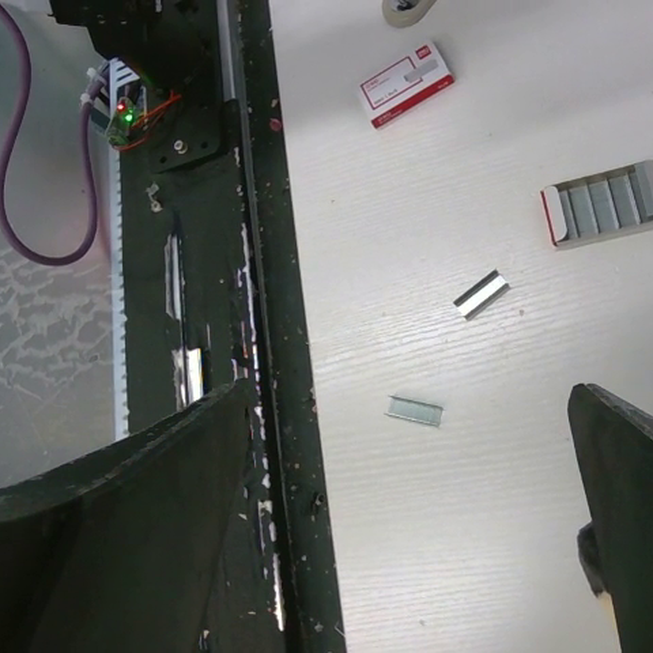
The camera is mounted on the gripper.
Distance from the claw tips to the small red-edged box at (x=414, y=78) is estimated at 34.5 centimetres.
